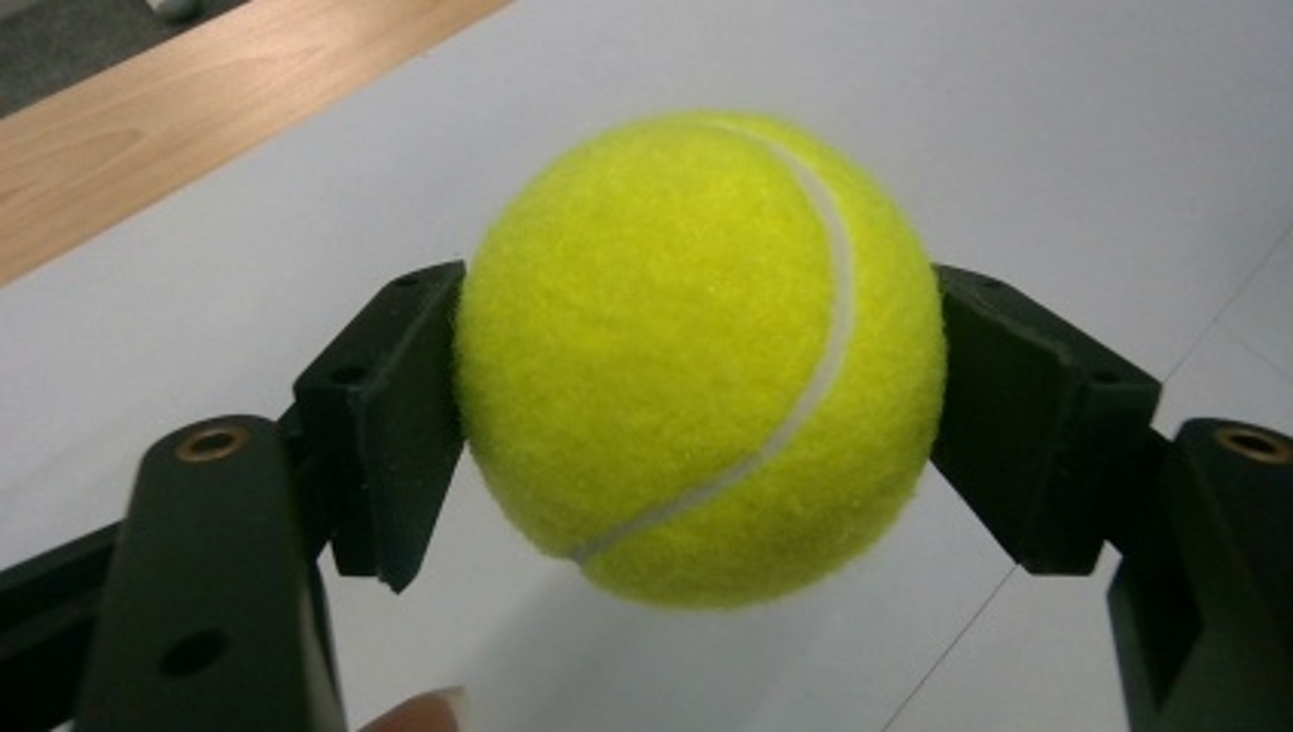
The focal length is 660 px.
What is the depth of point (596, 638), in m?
0.192
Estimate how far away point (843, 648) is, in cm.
19.5
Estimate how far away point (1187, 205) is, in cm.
27.4
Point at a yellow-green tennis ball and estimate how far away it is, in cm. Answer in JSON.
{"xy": [702, 324], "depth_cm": 7.8}
